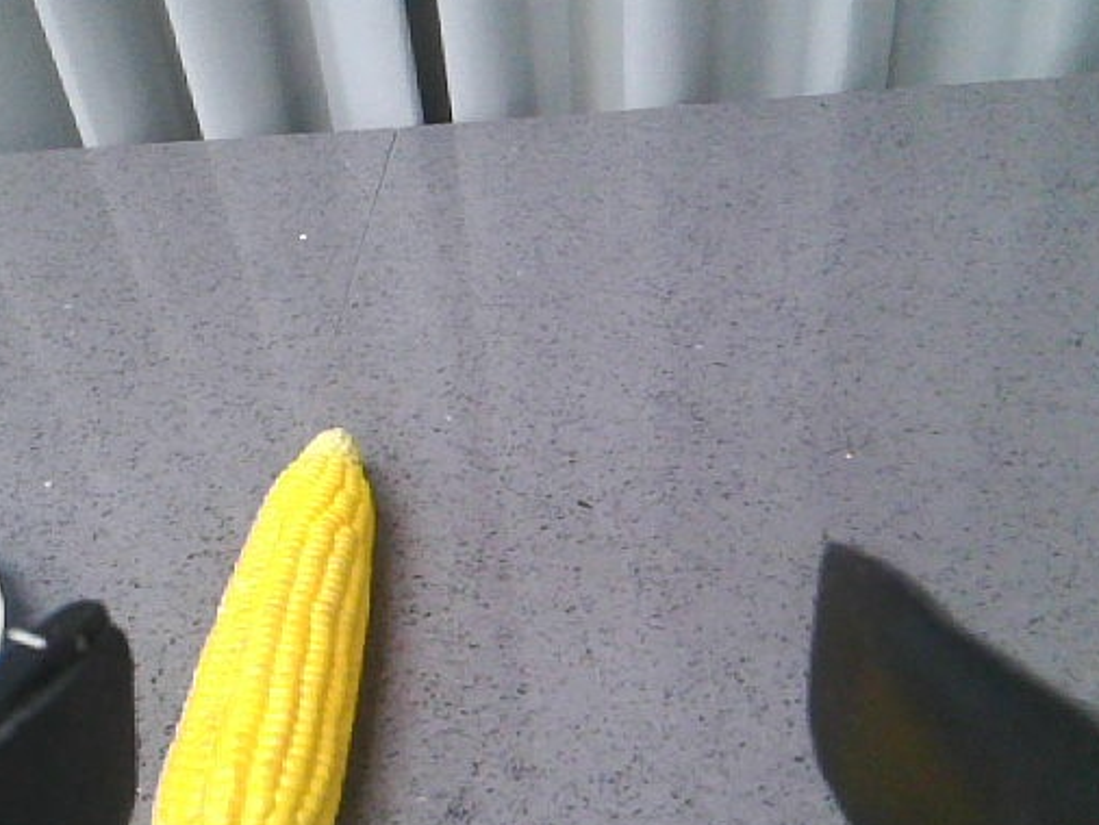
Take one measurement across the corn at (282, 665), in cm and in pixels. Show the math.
Real size ≈ 5.0 cm
Edge pixels: (206, 642), (360, 690)
Apparent size = √((360 - 206)² + (690 - 642)²) = 161 px
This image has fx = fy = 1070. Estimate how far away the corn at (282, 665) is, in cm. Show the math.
Depth = focal length × real size / apparent size = 1070 × 5.0 / 161 = 33.2 cm
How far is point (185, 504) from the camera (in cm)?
44.5
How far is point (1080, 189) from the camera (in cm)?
55.5
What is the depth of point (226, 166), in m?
0.70
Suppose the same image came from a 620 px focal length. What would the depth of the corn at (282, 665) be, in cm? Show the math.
Depth = focal length × real size / apparent size = 620 × 5.0 / 161 = 19.3 cm
